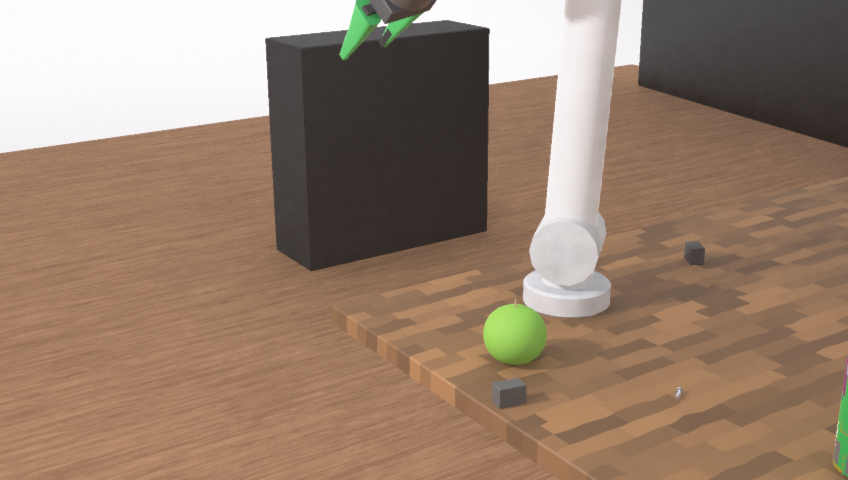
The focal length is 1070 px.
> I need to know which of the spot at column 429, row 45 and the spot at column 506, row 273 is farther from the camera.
the spot at column 429, row 45
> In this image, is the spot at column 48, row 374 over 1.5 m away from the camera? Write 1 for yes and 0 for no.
1
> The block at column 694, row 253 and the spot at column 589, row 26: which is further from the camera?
the block at column 694, row 253
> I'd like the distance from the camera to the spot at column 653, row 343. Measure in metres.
1.44 m
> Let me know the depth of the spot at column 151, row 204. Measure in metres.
4.49 m
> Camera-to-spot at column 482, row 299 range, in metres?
1.59 m
